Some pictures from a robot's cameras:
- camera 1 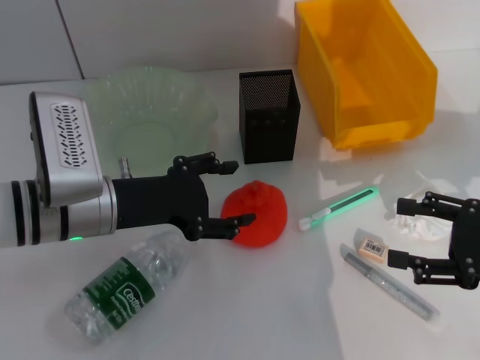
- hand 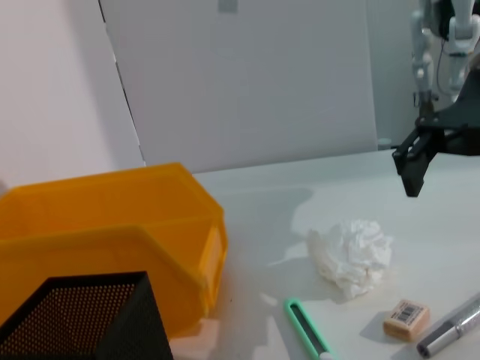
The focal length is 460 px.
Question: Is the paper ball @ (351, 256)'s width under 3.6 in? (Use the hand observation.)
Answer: yes

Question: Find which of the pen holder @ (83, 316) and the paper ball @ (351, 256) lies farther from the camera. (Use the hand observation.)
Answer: the paper ball

